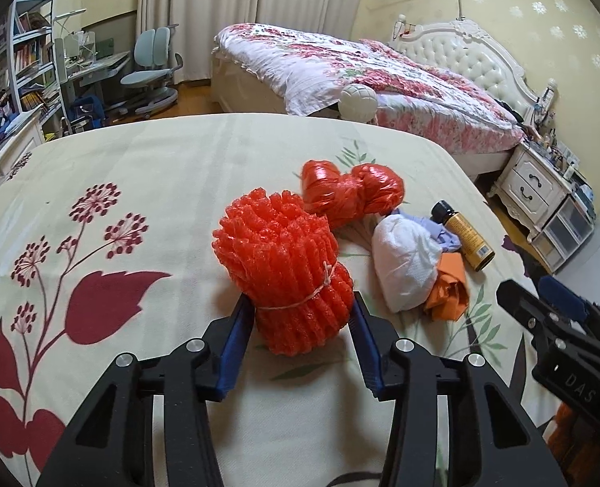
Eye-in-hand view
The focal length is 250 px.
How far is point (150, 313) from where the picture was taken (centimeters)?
Around 11.9 centimeters.
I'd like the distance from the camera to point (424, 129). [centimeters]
Around 67.9 centimeters.
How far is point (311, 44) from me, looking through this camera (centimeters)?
Around 99.8 centimeters.
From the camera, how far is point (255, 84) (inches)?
Around 31.6 inches.
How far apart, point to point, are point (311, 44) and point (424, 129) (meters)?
Around 0.826 meters.
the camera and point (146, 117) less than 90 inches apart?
Yep.
